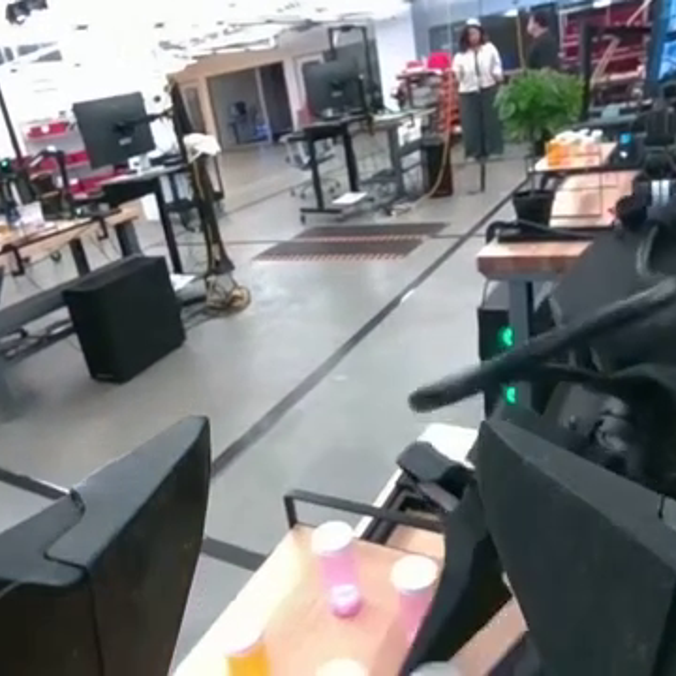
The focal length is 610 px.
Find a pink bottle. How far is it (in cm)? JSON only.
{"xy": [331, 534], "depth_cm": 40.8}
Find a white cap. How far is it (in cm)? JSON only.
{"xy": [415, 571], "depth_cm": 35.7}
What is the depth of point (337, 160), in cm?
610.4
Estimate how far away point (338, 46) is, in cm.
531.8
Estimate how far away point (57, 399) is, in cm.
328.4
